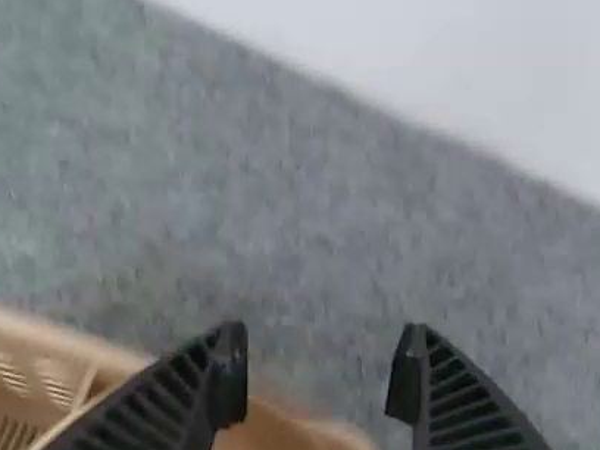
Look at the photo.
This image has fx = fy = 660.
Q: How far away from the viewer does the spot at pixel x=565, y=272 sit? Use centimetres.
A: Its depth is about 39.3 cm.
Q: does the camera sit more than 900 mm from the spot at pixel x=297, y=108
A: No
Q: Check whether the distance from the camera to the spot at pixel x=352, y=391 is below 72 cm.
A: Yes
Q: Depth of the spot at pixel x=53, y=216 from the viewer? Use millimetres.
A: That's 318 mm.
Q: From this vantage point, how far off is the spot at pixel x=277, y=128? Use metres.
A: Around 0.375 m.
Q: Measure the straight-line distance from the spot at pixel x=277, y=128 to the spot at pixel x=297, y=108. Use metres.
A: About 0.020 m.
